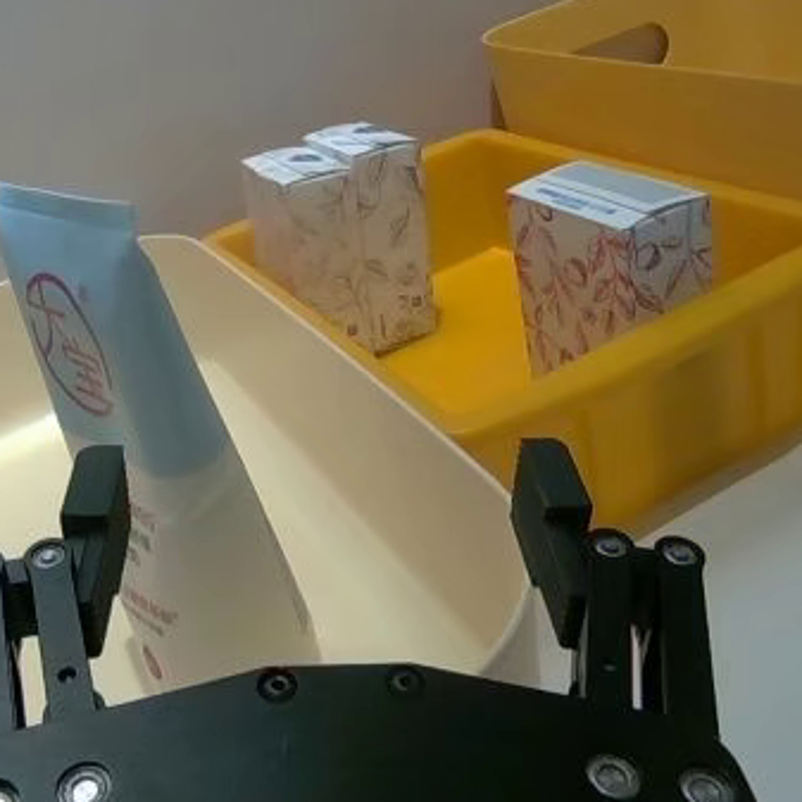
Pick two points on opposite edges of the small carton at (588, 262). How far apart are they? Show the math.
Physical size ~ 7.0 cm
Edges: (516, 273), (710, 245)
Apparent size = sqrt((710 - 516)**2 + (273 - 245)**2) = 196 px
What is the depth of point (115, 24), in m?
0.455
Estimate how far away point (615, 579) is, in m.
0.150
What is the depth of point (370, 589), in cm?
32.4
